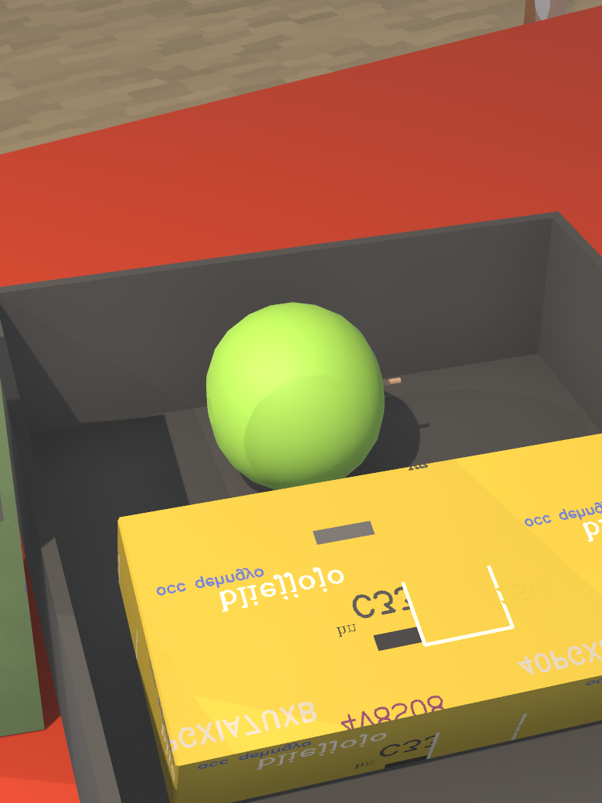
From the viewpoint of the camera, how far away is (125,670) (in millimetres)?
547

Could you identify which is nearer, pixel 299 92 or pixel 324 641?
pixel 324 641

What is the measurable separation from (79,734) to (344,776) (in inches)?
4.01

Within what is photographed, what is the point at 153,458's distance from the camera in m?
0.654

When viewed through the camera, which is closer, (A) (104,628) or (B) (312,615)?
(B) (312,615)

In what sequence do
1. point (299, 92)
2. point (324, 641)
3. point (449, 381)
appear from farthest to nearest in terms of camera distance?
1. point (299, 92)
2. point (449, 381)
3. point (324, 641)

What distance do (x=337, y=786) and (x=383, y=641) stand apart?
52mm

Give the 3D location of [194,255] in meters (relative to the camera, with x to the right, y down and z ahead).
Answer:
(-0.057, -0.078, 0.813)

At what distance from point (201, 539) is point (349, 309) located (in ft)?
0.654

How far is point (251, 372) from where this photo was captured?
0.591 metres

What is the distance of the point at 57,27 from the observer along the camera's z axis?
3698 millimetres

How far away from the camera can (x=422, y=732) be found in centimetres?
49.2

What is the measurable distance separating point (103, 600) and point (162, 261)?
27.3cm

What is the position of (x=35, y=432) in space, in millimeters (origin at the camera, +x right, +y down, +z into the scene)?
(-117, 14, 669)

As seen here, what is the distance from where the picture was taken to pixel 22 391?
0.656 metres

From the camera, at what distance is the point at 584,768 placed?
0.509 metres

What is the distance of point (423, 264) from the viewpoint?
680 millimetres

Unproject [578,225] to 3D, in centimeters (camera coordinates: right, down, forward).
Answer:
(15.4, -9.7, 84.3)

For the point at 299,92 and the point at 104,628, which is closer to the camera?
the point at 104,628

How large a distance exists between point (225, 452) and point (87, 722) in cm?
20.2

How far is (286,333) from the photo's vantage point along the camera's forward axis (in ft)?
1.952

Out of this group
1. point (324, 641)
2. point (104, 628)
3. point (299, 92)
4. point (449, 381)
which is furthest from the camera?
point (299, 92)

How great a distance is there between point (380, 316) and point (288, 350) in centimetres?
10.7
